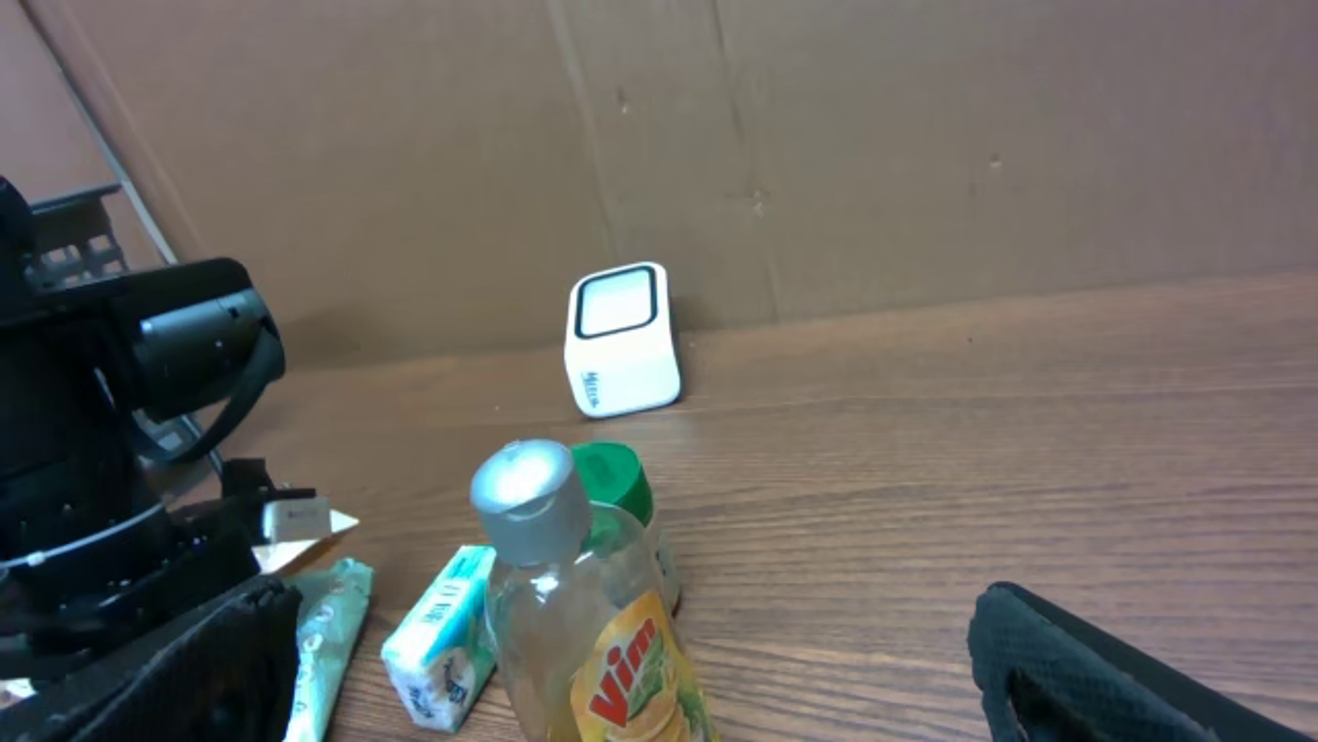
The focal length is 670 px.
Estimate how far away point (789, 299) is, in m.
0.62
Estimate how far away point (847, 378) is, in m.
0.51
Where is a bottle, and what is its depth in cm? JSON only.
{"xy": [598, 670], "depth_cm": 19.7}
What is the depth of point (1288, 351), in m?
0.40
